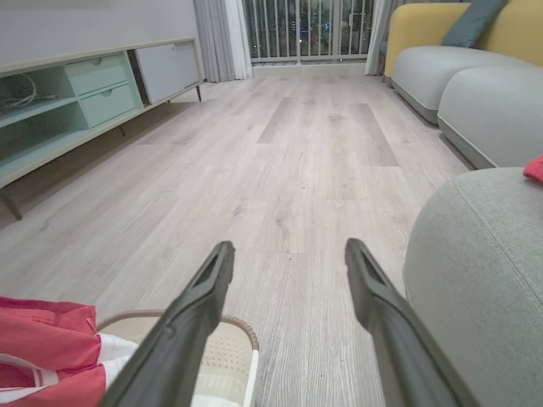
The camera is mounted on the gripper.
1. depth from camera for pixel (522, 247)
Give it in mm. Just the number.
289
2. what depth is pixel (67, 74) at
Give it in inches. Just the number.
52
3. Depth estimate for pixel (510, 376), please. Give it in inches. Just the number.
10
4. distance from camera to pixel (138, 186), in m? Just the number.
1.33
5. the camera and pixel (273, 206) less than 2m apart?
Yes.
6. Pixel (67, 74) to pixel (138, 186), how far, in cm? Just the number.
61
